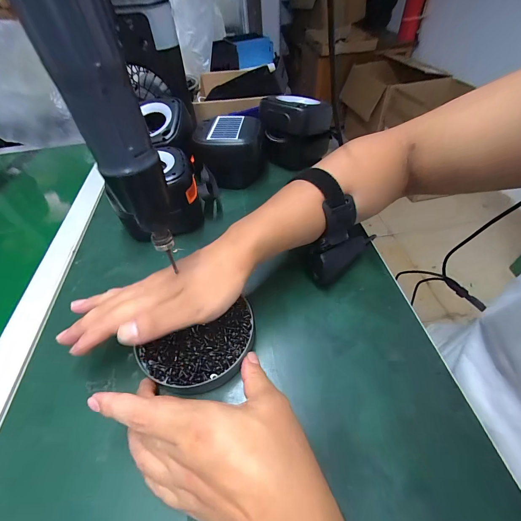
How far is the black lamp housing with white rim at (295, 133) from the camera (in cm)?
49.3
